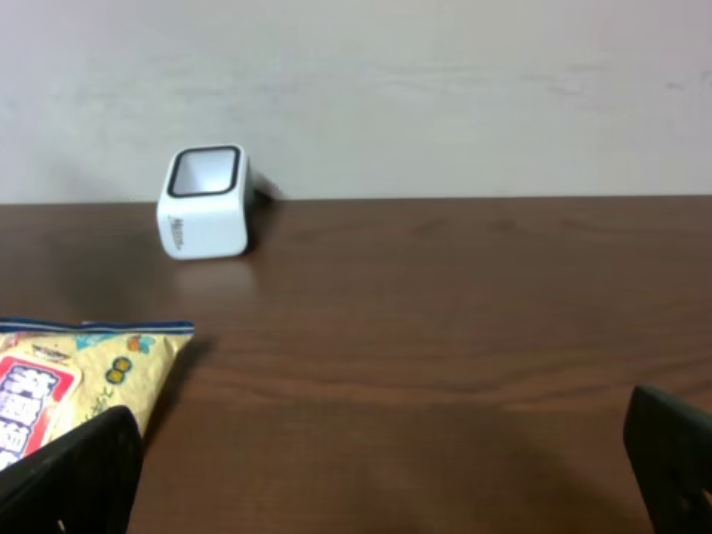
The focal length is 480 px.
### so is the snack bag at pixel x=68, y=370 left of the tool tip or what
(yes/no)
Yes.

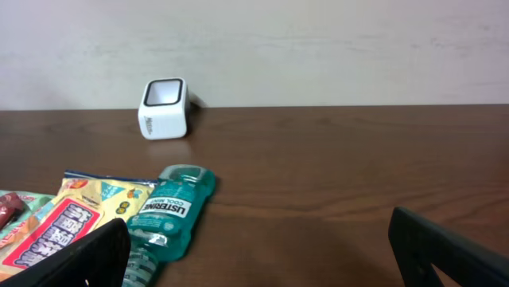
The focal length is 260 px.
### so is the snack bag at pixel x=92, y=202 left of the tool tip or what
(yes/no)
Yes.

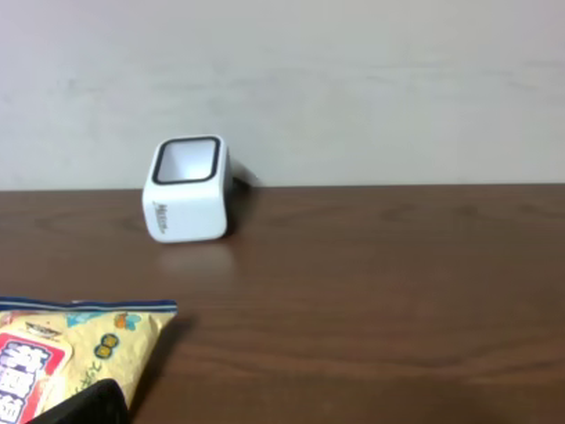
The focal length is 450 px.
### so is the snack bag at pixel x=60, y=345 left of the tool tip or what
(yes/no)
Yes.

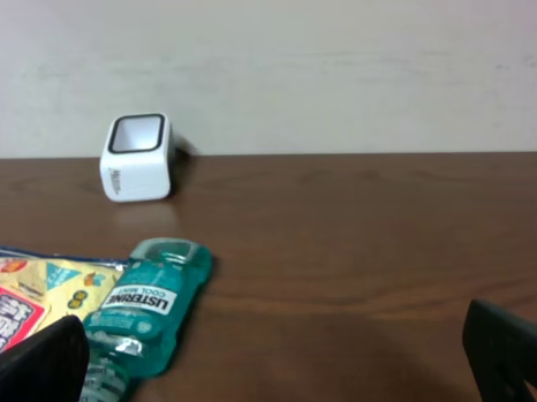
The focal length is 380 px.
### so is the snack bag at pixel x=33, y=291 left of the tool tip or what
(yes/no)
Yes.

